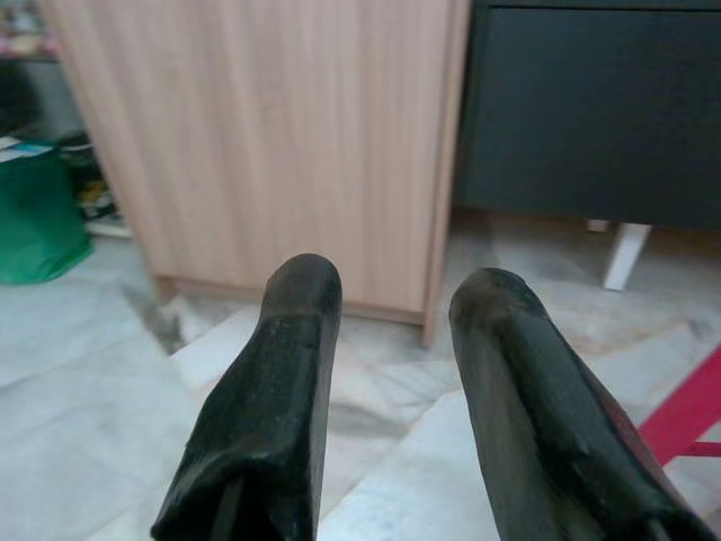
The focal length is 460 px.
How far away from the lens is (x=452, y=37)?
53.4cm

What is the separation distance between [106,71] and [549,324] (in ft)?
2.512

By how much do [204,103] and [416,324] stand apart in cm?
53.7

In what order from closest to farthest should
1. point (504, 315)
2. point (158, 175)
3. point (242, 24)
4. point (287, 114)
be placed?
point (504, 315)
point (242, 24)
point (287, 114)
point (158, 175)

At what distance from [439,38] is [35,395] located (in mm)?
862

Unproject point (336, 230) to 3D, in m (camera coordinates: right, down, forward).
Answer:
(-0.043, -0.061, 0.742)

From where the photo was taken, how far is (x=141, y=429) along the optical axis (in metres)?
0.734

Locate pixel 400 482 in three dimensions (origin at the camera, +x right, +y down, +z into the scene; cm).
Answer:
(5.4, 30.9, 65.5)

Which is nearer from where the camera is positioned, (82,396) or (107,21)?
(107,21)

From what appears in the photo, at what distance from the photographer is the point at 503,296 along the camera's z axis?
0.087 meters

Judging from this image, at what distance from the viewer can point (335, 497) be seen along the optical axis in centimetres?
63.8

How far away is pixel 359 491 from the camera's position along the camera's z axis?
2.116 feet

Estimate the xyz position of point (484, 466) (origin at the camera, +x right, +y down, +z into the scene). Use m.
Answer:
(0.023, 0.037, 0.085)

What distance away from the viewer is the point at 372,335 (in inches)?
34.89

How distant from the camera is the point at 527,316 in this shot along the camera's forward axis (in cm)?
7.8

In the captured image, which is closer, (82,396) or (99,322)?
(82,396)

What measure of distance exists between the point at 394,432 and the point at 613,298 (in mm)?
562

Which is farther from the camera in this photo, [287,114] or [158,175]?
[158,175]

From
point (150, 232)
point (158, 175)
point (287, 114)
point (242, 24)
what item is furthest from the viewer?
point (150, 232)

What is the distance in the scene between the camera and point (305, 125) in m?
0.641

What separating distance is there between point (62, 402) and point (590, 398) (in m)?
0.927

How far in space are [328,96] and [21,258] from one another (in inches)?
32.04

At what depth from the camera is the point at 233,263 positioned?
839mm
